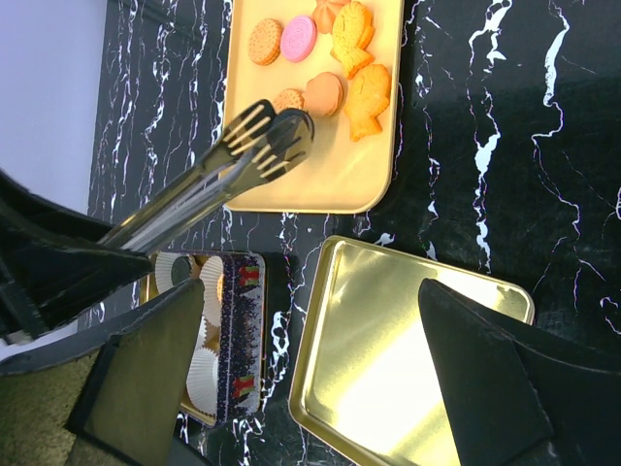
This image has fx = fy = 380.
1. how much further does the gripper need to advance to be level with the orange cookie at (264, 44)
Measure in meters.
0.336 m
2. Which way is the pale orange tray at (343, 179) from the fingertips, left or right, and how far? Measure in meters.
0.029 m right
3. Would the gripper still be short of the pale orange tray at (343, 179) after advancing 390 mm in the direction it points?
No
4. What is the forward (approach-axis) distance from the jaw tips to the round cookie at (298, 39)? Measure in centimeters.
31.2 cm
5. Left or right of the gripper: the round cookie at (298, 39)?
Left
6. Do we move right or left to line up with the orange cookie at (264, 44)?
Left
